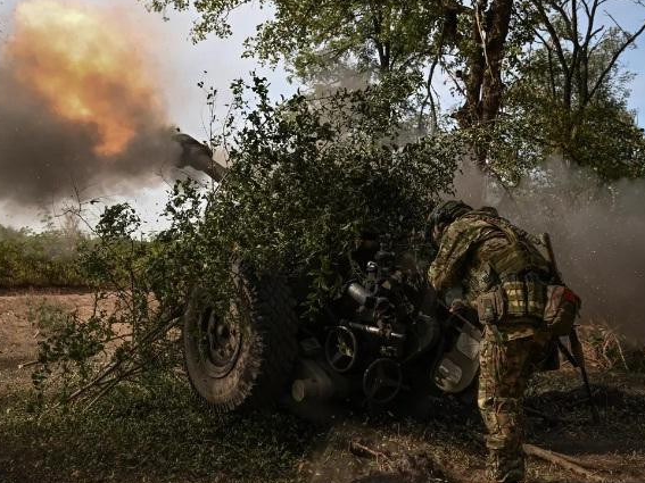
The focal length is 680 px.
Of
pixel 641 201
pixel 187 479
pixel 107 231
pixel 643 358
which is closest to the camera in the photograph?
pixel 187 479

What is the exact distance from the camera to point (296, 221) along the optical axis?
5.78 m

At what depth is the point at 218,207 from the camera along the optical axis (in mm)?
5894

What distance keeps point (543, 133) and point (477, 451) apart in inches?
318

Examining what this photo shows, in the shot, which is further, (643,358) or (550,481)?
(643,358)

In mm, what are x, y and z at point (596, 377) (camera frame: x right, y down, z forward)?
(3864, 1925, 9671)

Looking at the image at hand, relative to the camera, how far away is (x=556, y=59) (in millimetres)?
19841

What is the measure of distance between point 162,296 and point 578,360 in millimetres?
3691

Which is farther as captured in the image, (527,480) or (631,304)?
(631,304)

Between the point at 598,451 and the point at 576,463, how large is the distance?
569mm

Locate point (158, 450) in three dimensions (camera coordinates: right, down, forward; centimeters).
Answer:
(-129, 164, 536)

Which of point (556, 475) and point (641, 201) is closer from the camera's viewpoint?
point (556, 475)

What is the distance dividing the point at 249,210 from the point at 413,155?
1.84 m

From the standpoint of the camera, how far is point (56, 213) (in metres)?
6.42

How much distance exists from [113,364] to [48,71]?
9.48ft

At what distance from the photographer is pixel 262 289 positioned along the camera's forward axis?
553 cm

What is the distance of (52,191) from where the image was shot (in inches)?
251

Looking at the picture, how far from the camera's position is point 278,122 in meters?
5.93

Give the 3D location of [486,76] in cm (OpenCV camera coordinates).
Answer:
(290, -292, 1215)

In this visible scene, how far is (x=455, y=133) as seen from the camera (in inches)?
291

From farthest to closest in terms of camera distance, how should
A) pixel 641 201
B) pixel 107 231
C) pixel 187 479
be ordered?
1. pixel 641 201
2. pixel 107 231
3. pixel 187 479

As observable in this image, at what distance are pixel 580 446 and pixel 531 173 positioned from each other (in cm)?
762

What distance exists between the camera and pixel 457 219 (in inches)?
208
